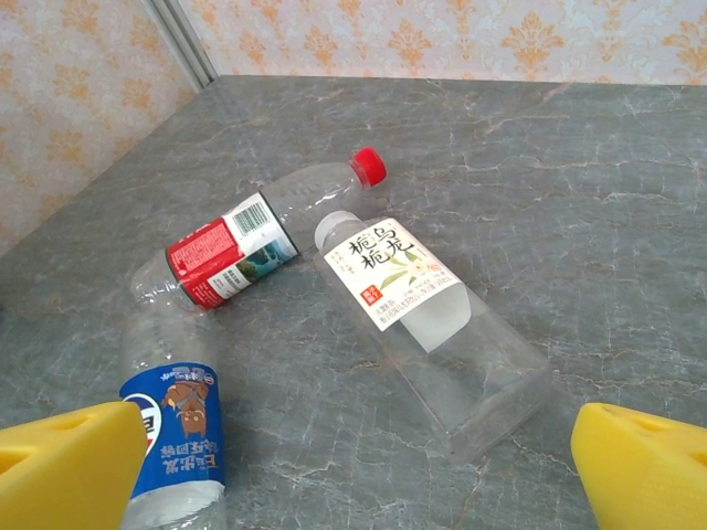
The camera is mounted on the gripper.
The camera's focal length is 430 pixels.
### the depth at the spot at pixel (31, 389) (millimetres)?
371

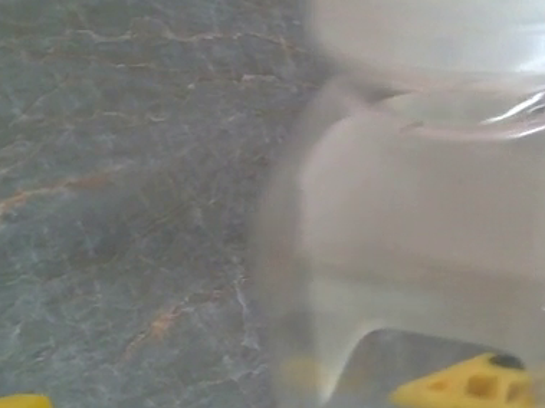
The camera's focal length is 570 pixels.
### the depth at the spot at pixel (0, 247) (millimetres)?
326

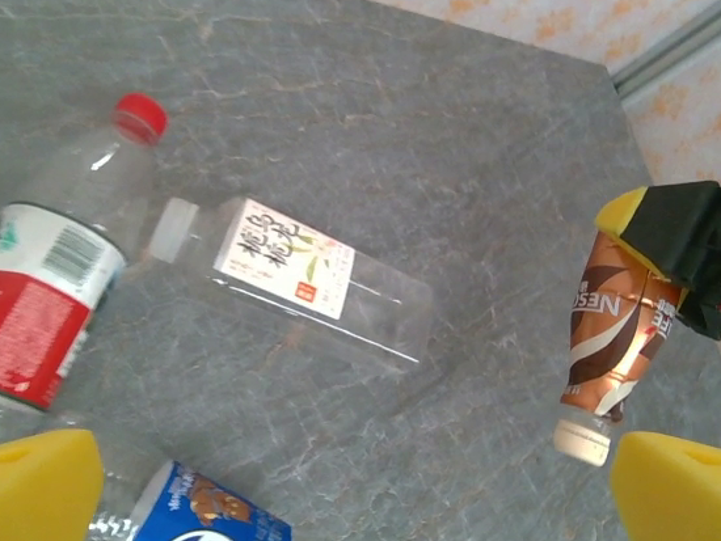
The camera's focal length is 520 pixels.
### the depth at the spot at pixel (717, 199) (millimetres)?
299

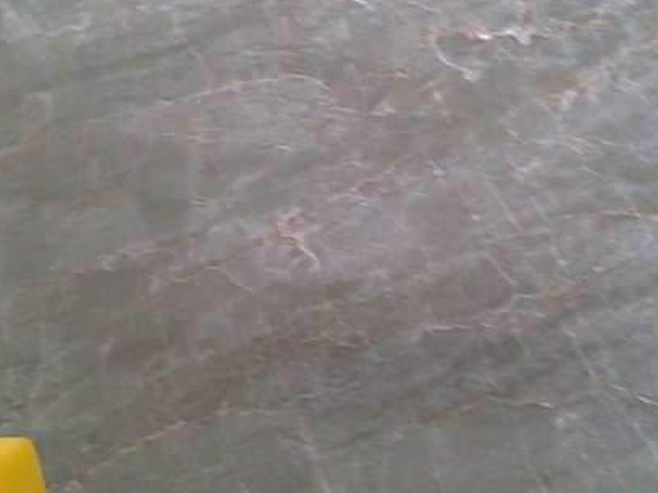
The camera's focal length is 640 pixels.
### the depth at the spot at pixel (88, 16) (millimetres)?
255

